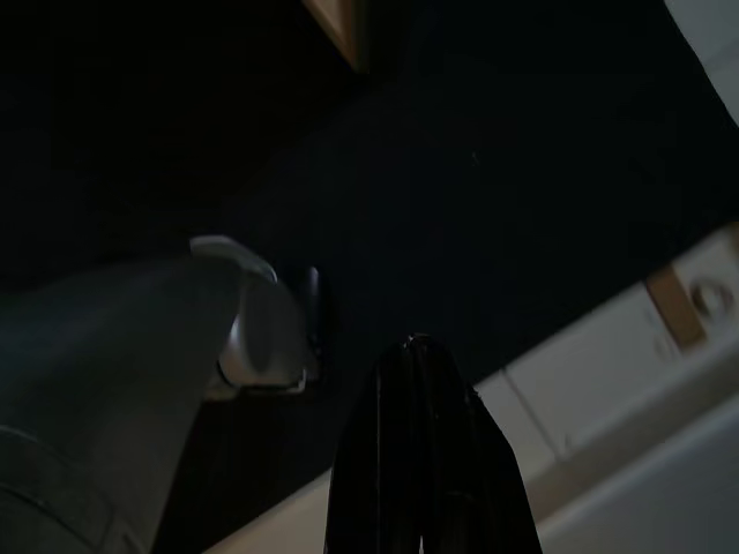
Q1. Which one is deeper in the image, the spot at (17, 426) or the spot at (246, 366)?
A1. spot at (246, 366)

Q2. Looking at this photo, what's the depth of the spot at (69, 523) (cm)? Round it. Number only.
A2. 11

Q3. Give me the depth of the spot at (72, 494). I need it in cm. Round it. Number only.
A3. 12

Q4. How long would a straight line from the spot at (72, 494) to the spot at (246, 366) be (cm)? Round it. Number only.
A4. 17

